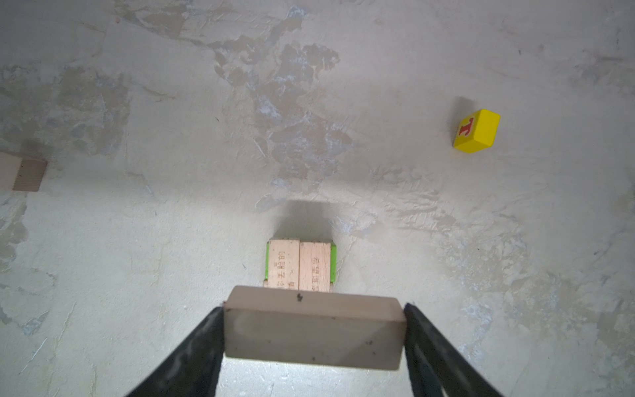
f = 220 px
Report the depth value at the tan plank near <285, 326>. Report lengths in centimeters. Answer in JSON.
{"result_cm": 9.0}
Along whichever side is longest, how long is the tan plank near <285, 326>, in centimeters? Answer in JSON.
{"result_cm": 7.3}
